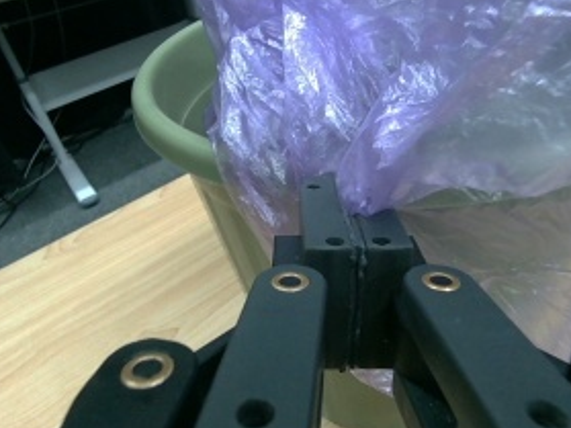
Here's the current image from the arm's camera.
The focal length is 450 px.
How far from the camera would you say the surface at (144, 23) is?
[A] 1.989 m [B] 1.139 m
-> [A]
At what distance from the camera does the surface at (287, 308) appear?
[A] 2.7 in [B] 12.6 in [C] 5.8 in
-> [A]
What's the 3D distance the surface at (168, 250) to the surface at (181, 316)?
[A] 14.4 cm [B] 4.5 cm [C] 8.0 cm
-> [C]
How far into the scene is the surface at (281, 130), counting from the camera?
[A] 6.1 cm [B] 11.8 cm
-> [B]
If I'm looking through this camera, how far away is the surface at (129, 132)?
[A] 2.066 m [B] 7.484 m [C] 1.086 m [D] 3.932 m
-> [A]
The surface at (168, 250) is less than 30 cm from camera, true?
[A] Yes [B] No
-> [B]
